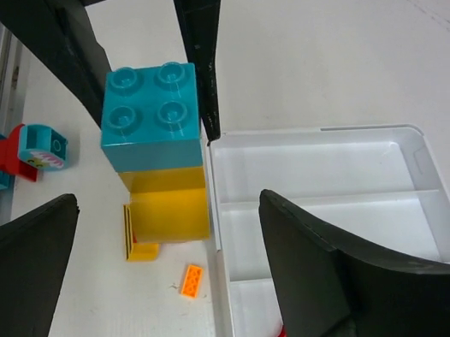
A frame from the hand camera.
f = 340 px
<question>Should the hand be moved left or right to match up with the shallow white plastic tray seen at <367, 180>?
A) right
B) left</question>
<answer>A) right</answer>
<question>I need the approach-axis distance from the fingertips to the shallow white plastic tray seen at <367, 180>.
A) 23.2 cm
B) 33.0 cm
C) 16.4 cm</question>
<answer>C) 16.4 cm</answer>
